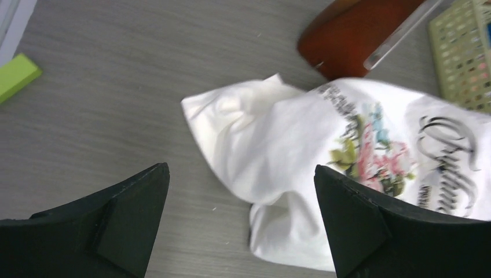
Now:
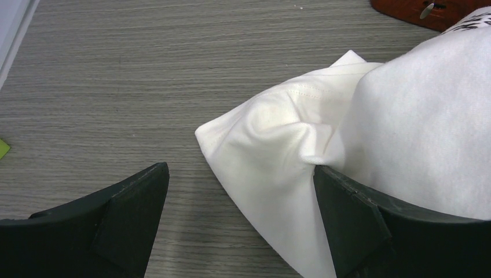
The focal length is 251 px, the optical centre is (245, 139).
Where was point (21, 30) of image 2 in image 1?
out of view
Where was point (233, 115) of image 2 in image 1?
[207, 96]
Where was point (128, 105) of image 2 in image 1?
[137, 66]
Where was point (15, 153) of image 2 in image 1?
[47, 77]
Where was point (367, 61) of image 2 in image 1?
[284, 81]
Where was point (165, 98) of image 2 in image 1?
[163, 69]
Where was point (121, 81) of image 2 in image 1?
[133, 47]
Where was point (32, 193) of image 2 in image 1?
[63, 109]
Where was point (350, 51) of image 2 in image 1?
[277, 73]
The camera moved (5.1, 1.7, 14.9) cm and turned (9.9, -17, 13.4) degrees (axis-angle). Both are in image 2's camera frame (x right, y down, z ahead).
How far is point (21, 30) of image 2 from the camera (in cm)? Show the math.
In image 1: out of view, so can't triangulate
Depth by eye ≈ 26.3 cm
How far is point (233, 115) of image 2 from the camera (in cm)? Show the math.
In image 1: (207, 96)
Lens distortion: small
Corrected for the turn = (207, 96) rotated by (-9.9, 17, -13.4) degrees = (278, 141)
Parallax in x = 278 - 233 = 45 px
Pixels from centre = 278 - 245 = 33 px
Depth = (focal length * move right - pixels from centre * move ahead) / parallax = (251 * 5.1 - 33 * 14.9) / 45 = (1280.1 - 491.7) / 45 = 788.4 / 45 = 17.5 cm
